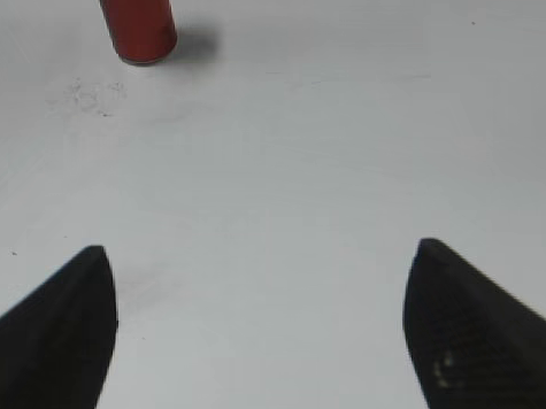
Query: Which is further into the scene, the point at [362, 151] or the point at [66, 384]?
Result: the point at [362, 151]
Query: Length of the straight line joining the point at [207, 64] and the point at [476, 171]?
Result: approx. 23.0 cm
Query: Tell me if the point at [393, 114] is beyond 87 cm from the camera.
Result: no
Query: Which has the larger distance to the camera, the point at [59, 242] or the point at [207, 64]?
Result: the point at [207, 64]
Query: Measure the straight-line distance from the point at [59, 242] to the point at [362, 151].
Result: approx. 21.8 cm
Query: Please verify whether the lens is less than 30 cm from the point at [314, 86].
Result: no
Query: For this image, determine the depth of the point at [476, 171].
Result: approx. 39.3 cm
